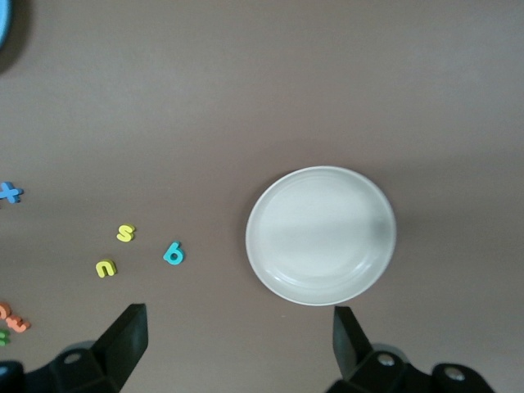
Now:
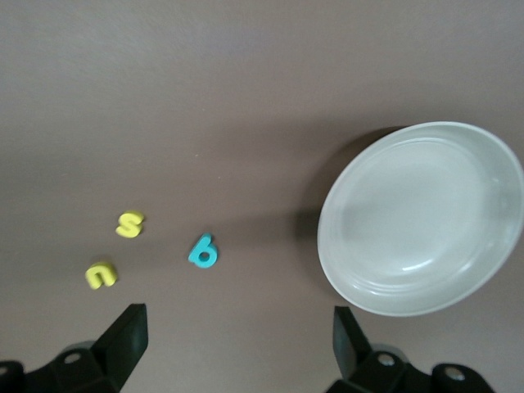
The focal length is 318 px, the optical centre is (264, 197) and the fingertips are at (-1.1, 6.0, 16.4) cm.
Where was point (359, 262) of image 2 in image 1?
[282, 265]
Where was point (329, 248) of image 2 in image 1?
[256, 254]
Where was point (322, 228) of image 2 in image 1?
[249, 239]
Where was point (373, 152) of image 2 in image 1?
[281, 186]
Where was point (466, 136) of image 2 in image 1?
[348, 176]
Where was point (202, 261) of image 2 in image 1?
[172, 260]
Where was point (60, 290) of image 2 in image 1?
[78, 277]
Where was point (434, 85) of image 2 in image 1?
[322, 143]
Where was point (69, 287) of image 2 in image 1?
[84, 276]
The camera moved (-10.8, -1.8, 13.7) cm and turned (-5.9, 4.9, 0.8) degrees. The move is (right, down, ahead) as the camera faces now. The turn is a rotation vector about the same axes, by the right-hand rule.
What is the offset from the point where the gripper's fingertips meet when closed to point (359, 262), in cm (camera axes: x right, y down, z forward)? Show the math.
Match in image 1: (282, 265)
Lens distortion: small
Corrected for the turn = (282, 265) rotated by (5.9, -4.9, -0.8) degrees = (255, 231)
Parallax in x = 255 - 359 = -104 px
Pixels from centre = 255 - 264 = -9 px
Depth = (focal length * move right - pixels from centre * move ahead) / parallax = (318 * (-10.8) - (-9) * 13.7) / (-104) = (-3434.4 - (-123.3)) / (-104) = -3311.1 / (-104) = 31.8 cm
Right of the camera = (x - centre x) * depth / focal length = (359 - 264) * 31.8 / 318 = 9.5 cm
Down from the camera = (y - centre y) * depth / focal length = (262 - 197) * 31.8 / 318 = 6.5 cm
Offset = (right, down, depth) - fingertips = (9.5, 6.5, 31.8) - (-1.1, 6.0, 16.4) = (10.6, 0.5, 15.4) cm
Is that point where the fingertips would close? no
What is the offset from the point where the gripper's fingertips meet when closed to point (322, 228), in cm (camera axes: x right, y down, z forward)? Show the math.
Match in image 1: (249, 239)
Lens distortion: small
Corrected for the turn = (249, 239) rotated by (5.9, -4.9, -0.8) degrees = (222, 207)
Parallax in x = 222 - 322 = -100 px
Pixels from centre = 222 - 264 = -42 px
Depth = (focal length * move right - pixels from centre * move ahead) / parallax = (318 * (-10.8) - (-42) * 13.7) / (-100) = (-3434.4 - (-575.4)) / (-100) = -2859 / (-100) = 28.6 cm
Right of the camera = (x - centre x) * depth / focal length = (322 - 264) * 28.6 / 318 = 5.2 cm
Down from the camera = (y - centre y) * depth / focal length = (228 - 197) * 28.6 / 318 = 2.8 cm
Offset = (right, down, depth) - fingertips = (5.2, 2.8, 28.6) - (-1.1, 6.0, 16.4) = (6.3, -3.2, 12.2) cm
Is that point where the fingertips would close? no
